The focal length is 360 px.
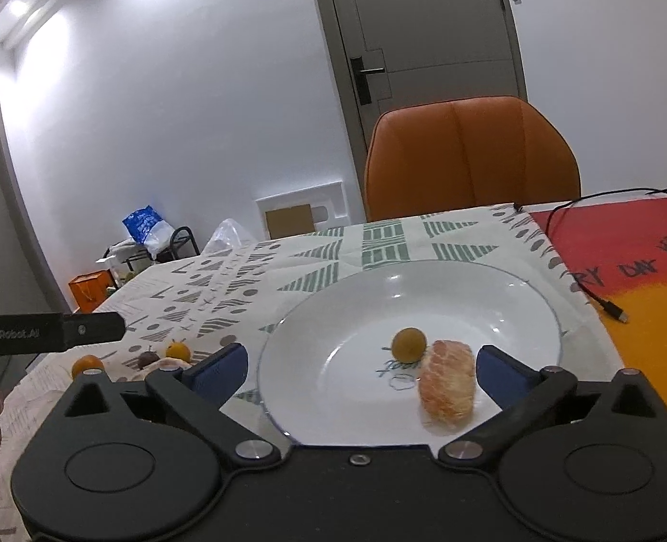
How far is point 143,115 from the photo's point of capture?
1.74 meters

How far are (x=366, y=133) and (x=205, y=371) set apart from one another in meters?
1.69

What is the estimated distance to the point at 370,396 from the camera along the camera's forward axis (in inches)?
9.47

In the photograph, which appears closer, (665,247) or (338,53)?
(665,247)

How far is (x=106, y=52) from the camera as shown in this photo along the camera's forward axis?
1558mm

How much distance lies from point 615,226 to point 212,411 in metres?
0.50

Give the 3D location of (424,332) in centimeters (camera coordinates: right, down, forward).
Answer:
(7.4, 5.1, 28.3)

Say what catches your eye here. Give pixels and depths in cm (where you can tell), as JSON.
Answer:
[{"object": "small yellow-green round fruit", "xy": [408, 345], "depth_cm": 25.2}, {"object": "black cable", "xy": [609, 305]}, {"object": "white plate", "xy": [446, 290], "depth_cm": 29.8}]

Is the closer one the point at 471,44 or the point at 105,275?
the point at 471,44

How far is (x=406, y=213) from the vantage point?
0.71 m

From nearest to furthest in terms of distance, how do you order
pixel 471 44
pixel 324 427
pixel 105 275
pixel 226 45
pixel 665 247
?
pixel 324 427, pixel 665 247, pixel 471 44, pixel 226 45, pixel 105 275

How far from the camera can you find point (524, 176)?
70.0 cm

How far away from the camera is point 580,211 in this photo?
42.7 centimetres

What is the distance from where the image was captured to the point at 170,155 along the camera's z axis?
183.1 centimetres

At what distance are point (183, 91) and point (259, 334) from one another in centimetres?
182.4

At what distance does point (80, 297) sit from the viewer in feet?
7.43

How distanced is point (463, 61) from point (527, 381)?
1.74 metres

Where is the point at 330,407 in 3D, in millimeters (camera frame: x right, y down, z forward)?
(-3, 95, 239)
